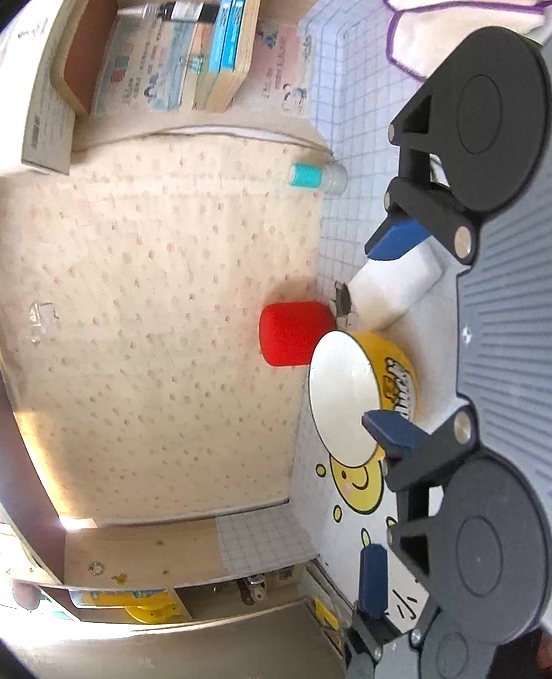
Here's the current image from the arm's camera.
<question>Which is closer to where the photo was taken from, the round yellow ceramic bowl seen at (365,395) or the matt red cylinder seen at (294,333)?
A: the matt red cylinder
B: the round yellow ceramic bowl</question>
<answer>B</answer>
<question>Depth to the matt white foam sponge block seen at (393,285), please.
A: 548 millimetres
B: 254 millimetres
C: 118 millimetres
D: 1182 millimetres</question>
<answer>B</answer>
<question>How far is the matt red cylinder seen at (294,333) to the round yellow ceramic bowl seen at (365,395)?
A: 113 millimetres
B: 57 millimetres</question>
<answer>A</answer>
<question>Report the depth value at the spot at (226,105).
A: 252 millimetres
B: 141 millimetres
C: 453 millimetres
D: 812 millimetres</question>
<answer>A</answer>
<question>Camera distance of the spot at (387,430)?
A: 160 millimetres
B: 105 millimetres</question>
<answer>B</answer>
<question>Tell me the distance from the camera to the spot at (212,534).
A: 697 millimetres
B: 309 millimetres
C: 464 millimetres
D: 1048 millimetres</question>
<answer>C</answer>
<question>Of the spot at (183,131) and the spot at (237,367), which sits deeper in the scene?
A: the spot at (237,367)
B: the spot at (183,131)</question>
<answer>A</answer>
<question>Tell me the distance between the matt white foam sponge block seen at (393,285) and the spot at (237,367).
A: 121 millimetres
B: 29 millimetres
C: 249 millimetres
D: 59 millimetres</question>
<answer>C</answer>
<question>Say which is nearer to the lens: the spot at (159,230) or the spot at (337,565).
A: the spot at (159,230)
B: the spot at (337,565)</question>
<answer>A</answer>
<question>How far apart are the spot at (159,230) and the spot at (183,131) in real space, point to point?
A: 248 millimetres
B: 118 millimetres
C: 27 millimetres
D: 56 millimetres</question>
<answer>B</answer>
